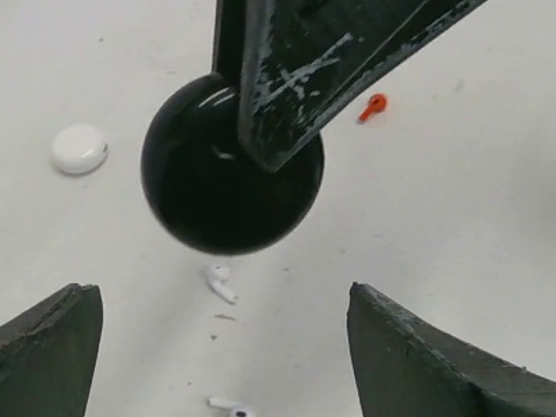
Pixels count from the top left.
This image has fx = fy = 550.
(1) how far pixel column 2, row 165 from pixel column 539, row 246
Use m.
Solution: 0.441
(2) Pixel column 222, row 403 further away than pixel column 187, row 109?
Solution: Yes
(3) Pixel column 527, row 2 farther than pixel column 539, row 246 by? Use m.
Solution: 0.159
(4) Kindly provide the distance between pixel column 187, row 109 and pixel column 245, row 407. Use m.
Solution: 0.250
